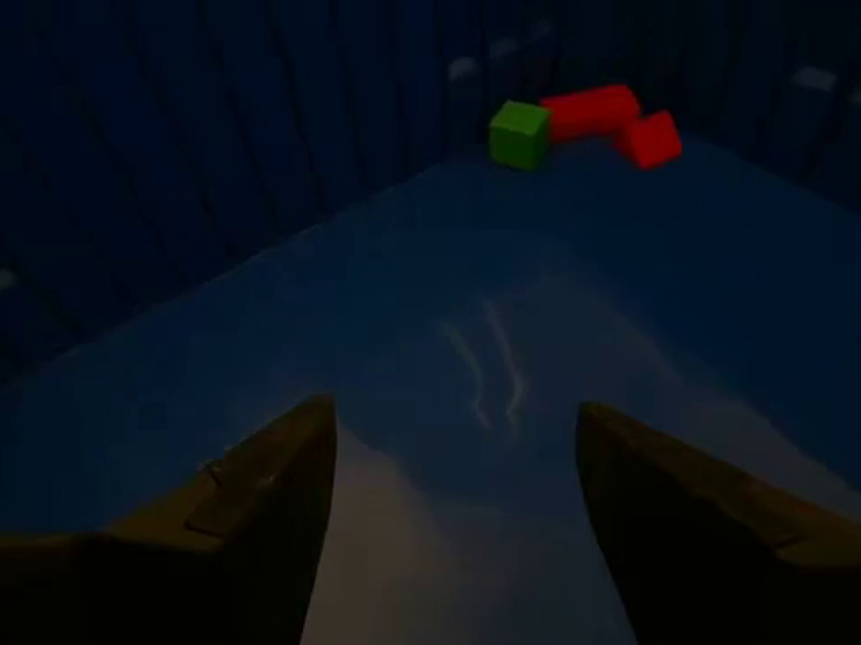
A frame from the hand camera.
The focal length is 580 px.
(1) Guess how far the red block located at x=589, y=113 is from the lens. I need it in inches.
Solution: Close to 15 inches.
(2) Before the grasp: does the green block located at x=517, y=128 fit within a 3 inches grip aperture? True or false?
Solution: true
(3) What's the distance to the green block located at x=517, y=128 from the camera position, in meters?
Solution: I'd estimate 0.37 meters.
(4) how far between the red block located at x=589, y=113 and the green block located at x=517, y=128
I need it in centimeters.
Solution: 6 centimeters
